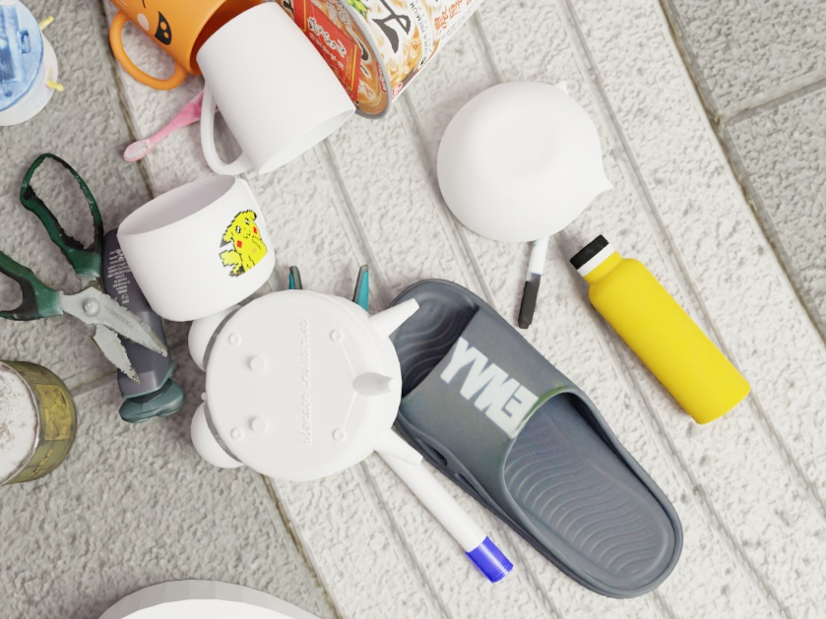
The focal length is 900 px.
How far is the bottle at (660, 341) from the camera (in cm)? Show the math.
Edge pixels: (584, 246), (731, 410)
Actual span ≈ 15.2 cm
Apparent span = sqrt((731 - 584)^2 + (410 - 246)^2) = 220 px
Distance = focal length * actual span / apparent span = 900 * 15.2 / 220 = 62.2 cm
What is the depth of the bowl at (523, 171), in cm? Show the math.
Edge pixels: (438, 184), (611, 185)
Actual span ≈ 12.0 cm
Apparent span = sqrt((611 - 438)^2 + (185 - 184)^2) = 173 px
Distance = focal length * actual span / apparent span = 900 * 12.0 / 173 = 62.4 cm
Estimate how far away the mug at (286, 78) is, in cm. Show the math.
Edge pixels: (204, 157), (330, 68)
Actual span ≈ 10.8 cm
Apparent span = sqrt((330 - 204)^2 + (157 - 68)^2) = 154 px
Distance = focal length * actual span / apparent span = 900 * 10.8 / 154 = 63.1 cm
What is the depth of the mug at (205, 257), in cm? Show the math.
Edge pixels: (134, 278), (264, 218)
Actual span ≈ 9.8 cm
Apparent span = sqrt((264 - 134)^2 + (278 - 218)^2) = 143 px
Distance = focal length * actual span / apparent span = 900 * 9.8 / 143 = 61.7 cm
